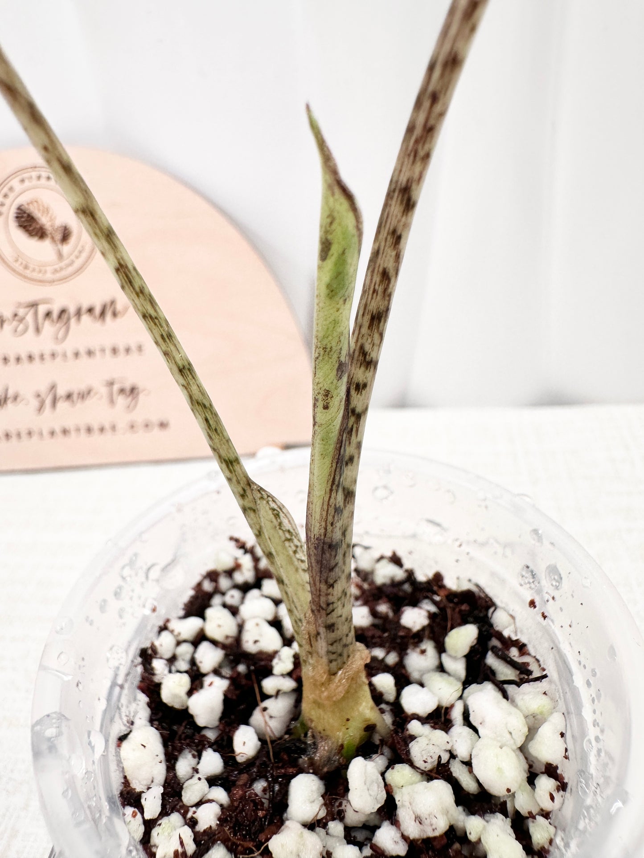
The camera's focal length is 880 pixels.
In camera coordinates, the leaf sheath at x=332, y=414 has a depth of 4 inches.
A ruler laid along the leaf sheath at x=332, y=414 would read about 3 inches.
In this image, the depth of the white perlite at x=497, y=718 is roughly 6 inches.
